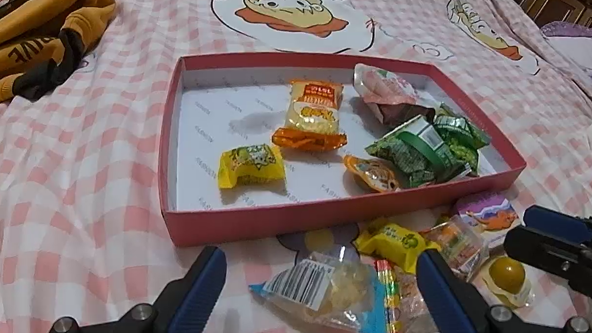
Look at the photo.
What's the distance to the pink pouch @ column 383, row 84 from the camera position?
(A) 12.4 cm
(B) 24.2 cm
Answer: (B)
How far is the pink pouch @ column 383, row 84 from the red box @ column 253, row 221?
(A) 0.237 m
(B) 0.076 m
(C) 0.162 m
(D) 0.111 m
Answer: (C)
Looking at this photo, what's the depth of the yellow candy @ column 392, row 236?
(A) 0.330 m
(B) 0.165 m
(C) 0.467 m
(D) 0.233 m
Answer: (B)
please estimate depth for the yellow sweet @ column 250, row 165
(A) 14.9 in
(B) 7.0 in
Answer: (B)
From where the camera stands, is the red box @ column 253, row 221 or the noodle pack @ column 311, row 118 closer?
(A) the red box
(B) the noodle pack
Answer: (A)
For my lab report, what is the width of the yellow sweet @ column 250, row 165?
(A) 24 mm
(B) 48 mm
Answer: (A)
